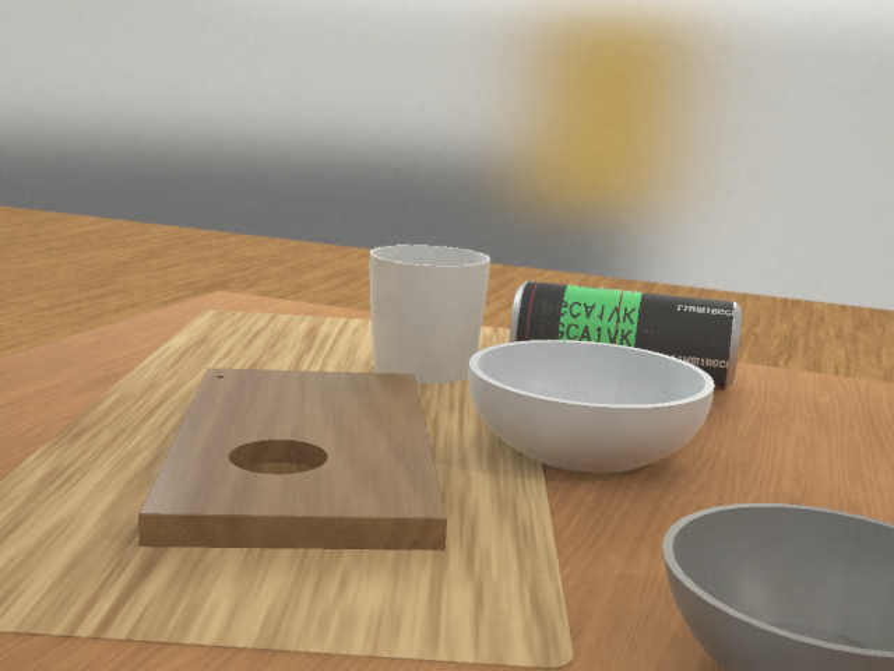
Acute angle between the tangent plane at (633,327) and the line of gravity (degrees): 23°
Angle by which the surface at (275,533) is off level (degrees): 90°
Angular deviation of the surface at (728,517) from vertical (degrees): 14°
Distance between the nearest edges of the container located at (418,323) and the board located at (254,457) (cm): 2.5 cm
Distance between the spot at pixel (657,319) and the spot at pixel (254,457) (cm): 26.5 cm
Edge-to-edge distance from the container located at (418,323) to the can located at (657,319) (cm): 1.8 cm
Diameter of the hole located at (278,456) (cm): 4.2 cm
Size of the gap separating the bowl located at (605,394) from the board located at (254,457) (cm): 2.5 cm
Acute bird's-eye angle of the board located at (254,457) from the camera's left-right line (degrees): 85°
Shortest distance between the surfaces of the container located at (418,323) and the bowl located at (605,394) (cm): 5.9 cm
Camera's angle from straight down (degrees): 76°
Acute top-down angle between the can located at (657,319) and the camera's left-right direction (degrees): 14°
